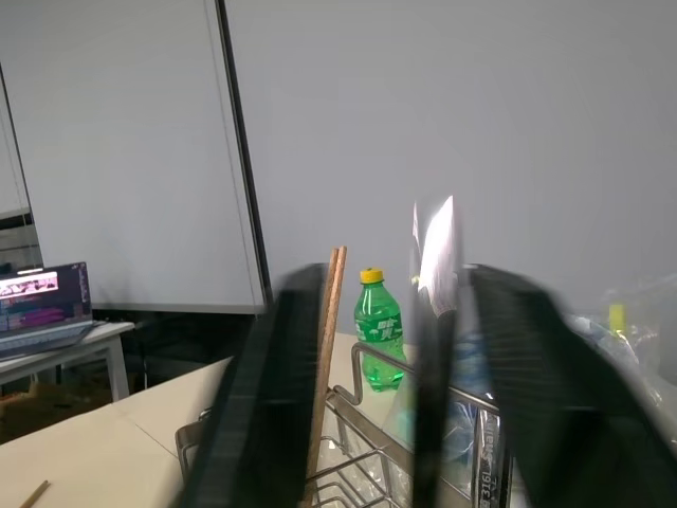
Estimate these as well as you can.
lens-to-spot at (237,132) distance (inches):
38.8
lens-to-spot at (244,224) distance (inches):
40.9
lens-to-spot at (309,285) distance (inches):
3.4
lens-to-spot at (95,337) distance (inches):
44.3
